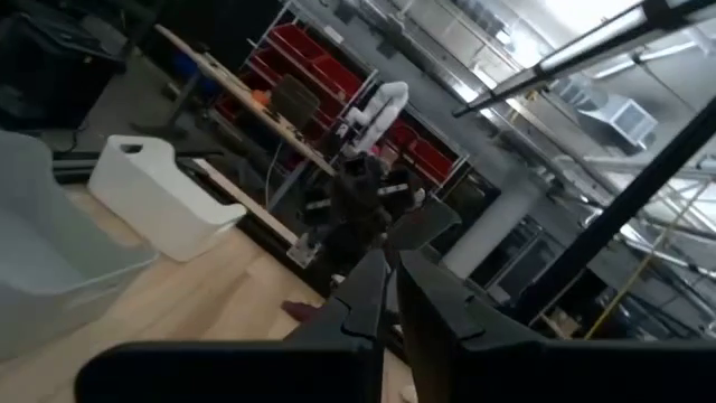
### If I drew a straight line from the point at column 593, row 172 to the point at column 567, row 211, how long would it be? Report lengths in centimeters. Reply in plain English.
The point at column 567, row 211 lies at a distance from the point at column 593, row 172 of about 62 centimeters.

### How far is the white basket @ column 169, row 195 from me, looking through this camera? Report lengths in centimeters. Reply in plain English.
The white basket @ column 169, row 195 is at a depth of 49 centimeters.

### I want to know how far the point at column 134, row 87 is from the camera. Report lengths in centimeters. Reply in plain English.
The point at column 134, row 87 has a depth from the camera of 363 centimeters.

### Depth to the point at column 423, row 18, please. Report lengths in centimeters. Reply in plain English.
The point at column 423, row 18 is at a depth of 427 centimeters.

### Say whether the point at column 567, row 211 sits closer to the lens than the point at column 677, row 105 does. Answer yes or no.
No.

